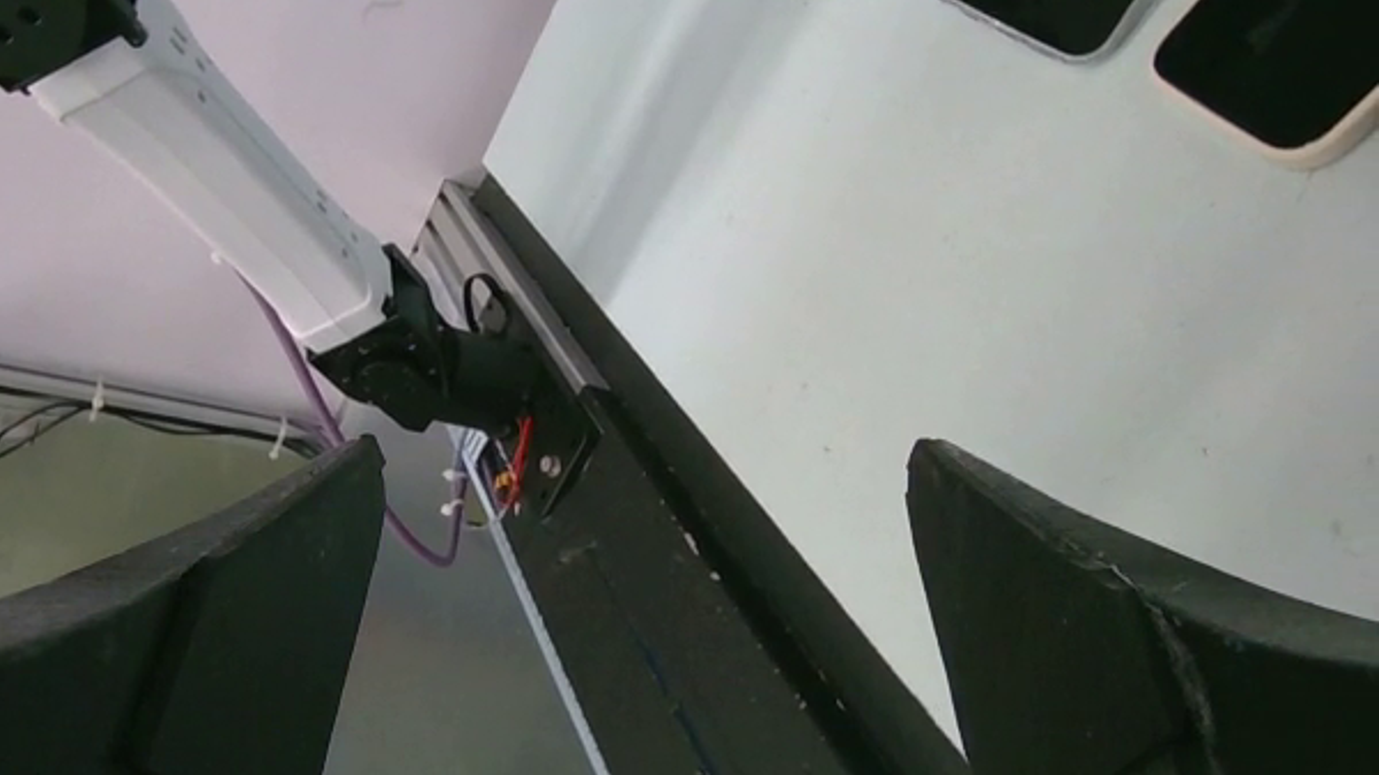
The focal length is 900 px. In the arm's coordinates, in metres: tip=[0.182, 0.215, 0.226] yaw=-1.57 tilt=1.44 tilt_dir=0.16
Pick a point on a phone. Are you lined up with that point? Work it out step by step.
Phone: pixel (1274, 54)
Where the gripper would land if lowered straight down: (1192, 605)
Error right in the image ~ 0.074 m
Error up in the image ~ 0.154 m
Image right, in the arm's axes = (cos(yaw), sin(yaw)) = (cos(-1.57), sin(-1.57)) = (0.001, -1.000)
Image up, in the arm's axes = (-sin(yaw), cos(yaw)) = (1.000, 0.001)
Move = error right * image right + error up * image up = 0.074 * (0.001, -1.000) + 0.154 * (1.000, 0.001) = (0.154, -0.074) m
New position = tip + move = (0.182, 0.215) + (0.154, -0.074) = (0.336, 0.141) m
Distance to move = sqrt(0.154**2 + (-0.074)**2) = 0.171 m
Lined up (within 0.02 m)? 0.171 >= 0.02, so no
